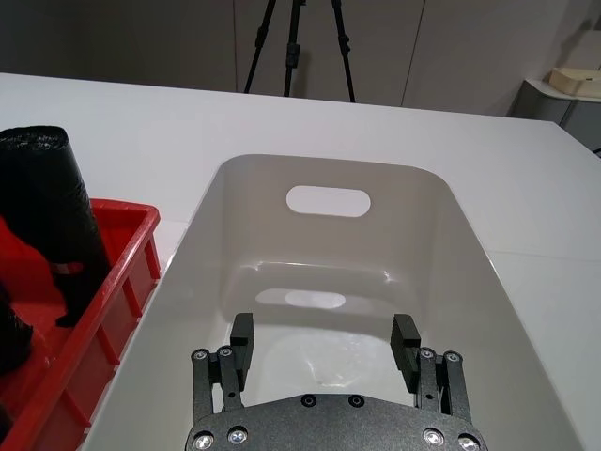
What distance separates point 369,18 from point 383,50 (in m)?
0.163

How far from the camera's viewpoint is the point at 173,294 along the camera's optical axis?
22.3cm

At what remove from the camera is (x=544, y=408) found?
17.8cm

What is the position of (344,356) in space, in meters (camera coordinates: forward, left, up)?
(0.313, -0.036, -0.109)

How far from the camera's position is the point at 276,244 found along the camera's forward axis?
38.6 centimetres

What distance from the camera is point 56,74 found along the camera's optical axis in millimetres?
1810

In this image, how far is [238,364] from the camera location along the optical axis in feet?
0.486

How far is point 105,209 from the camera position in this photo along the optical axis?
337 mm

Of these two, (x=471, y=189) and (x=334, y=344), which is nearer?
(x=334, y=344)

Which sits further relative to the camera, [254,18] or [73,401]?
[254,18]

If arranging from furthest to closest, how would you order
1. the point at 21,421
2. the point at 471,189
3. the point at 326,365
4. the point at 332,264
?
1. the point at 471,189
2. the point at 332,264
3. the point at 326,365
4. the point at 21,421

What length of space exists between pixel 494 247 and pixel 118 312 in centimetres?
41.9

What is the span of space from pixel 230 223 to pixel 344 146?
374mm

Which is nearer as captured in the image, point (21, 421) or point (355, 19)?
point (21, 421)

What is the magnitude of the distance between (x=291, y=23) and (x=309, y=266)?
2.668ft

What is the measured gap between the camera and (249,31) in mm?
1806

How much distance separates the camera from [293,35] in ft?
3.176

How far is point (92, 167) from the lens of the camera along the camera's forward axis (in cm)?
54.0

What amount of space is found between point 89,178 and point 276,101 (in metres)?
0.414

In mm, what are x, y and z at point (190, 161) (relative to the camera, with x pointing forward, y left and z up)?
(572, 174, 104)

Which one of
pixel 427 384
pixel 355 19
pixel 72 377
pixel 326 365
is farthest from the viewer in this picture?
pixel 355 19

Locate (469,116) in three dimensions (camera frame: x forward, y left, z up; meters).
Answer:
(0.812, -0.370, 0.248)

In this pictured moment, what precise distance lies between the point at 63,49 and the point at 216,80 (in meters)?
0.748
